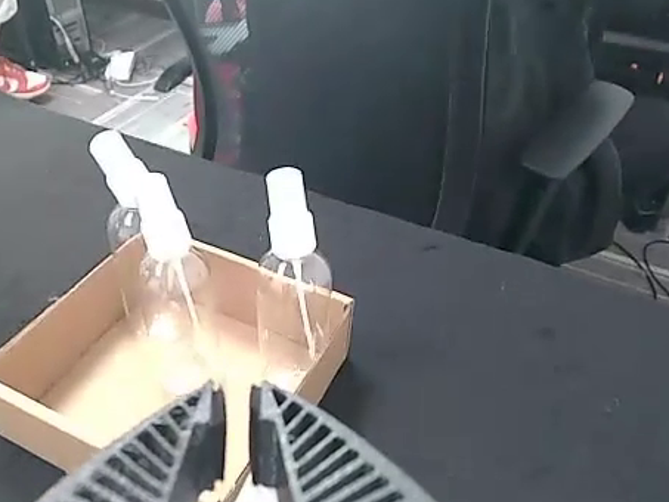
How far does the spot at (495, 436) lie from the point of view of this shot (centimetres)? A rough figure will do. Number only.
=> 36
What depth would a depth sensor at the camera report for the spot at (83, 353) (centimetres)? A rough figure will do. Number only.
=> 39
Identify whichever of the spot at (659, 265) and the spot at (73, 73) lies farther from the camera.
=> spot at (73, 73)
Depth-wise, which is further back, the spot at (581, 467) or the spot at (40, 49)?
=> spot at (40, 49)
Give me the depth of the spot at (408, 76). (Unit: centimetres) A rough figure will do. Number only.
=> 61
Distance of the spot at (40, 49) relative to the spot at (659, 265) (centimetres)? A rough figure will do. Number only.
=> 177
